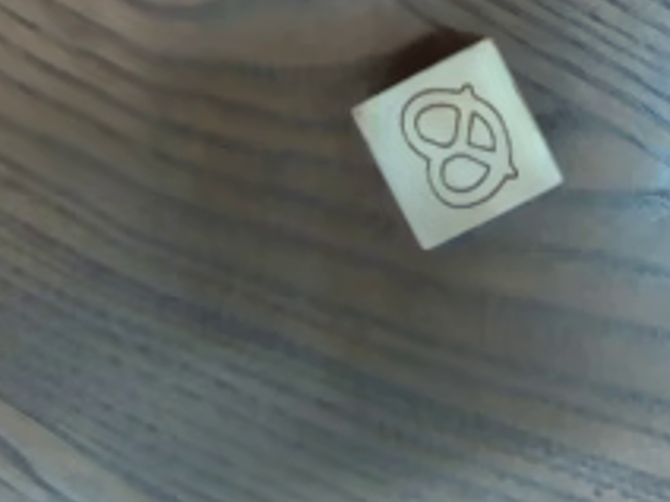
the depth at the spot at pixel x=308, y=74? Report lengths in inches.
roughly 8.7 in
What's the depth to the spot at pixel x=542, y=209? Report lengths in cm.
roughly 21.9 cm
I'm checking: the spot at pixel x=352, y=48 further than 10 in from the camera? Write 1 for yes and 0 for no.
0
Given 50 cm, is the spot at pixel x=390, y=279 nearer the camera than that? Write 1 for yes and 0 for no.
1
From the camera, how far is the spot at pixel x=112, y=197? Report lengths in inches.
roughly 9.1 in
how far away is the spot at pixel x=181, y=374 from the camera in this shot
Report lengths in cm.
roughly 23.7 cm
